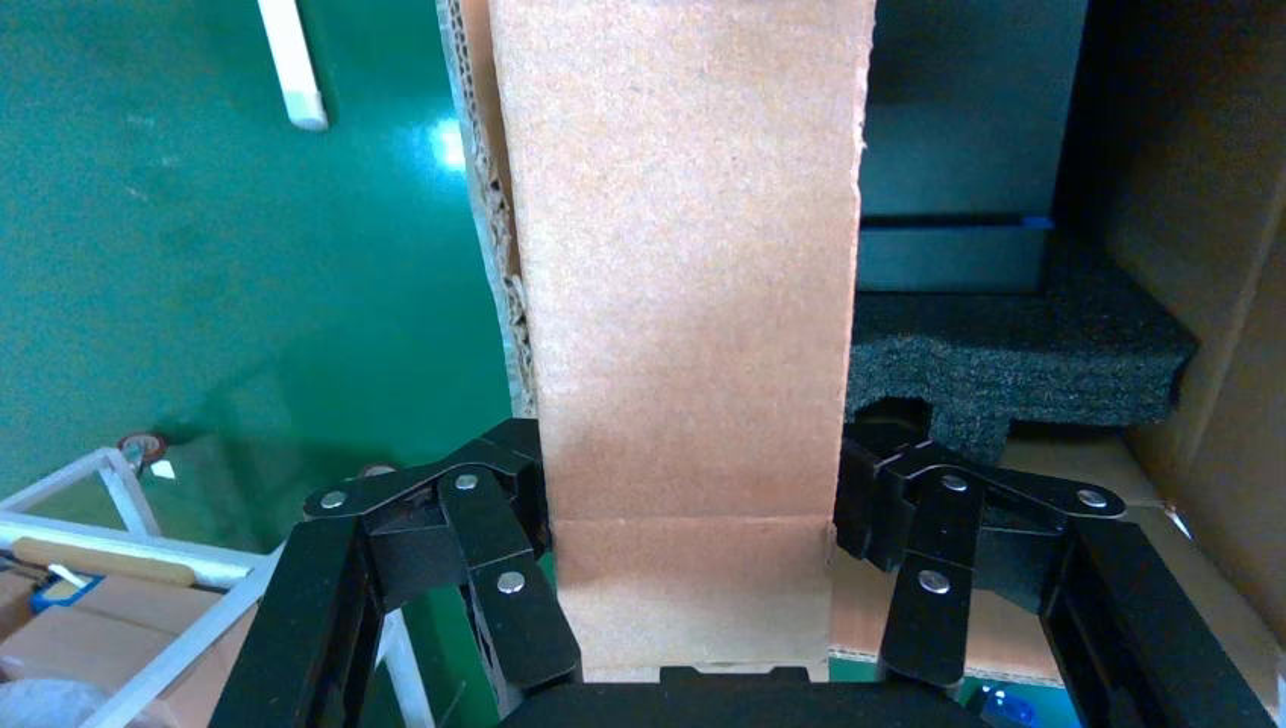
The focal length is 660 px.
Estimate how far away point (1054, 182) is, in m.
0.408
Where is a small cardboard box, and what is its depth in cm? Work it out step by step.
Pixel: (684, 258)
Edges: (533, 340), (848, 340)
Apparent size = 848 - 533 = 315 px
Physical size ≈ 5.5 cm
Depth = focal length × physical size / apparent size = 660 × 5.5 / 315 = 11.5 cm
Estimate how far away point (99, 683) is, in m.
0.952
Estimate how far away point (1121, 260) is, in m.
0.430
